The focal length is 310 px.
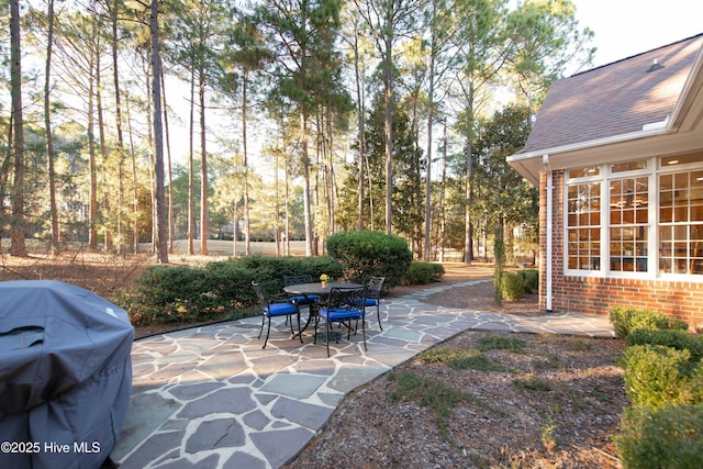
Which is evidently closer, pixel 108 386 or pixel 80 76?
pixel 108 386

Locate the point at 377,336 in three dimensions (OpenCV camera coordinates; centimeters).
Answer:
(39, 154, 467)

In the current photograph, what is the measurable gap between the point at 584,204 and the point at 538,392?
14.9 feet

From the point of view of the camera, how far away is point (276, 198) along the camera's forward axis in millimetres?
21047

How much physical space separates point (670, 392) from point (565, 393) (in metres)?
0.85

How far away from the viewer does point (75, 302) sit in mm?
2057

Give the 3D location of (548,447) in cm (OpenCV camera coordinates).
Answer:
(131, 141, 206)

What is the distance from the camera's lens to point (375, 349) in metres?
4.08

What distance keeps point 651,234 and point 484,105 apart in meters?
15.7

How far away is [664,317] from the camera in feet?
12.4

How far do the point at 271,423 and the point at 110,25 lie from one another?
13669 mm

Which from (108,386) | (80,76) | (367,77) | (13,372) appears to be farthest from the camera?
(367,77)

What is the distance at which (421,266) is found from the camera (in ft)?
35.2

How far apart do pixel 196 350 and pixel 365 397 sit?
98.3 inches

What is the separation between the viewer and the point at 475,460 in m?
1.96

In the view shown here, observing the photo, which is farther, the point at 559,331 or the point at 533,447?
the point at 559,331

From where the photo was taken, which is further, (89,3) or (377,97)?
(377,97)

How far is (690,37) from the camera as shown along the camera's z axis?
716 cm

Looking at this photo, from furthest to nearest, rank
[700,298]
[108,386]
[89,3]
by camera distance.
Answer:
[89,3]
[700,298]
[108,386]

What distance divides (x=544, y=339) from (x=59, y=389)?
520cm

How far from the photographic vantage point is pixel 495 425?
7.72ft

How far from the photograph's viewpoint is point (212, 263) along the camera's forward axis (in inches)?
252

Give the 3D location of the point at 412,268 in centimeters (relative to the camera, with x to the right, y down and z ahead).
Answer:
(208, 116, 1058)
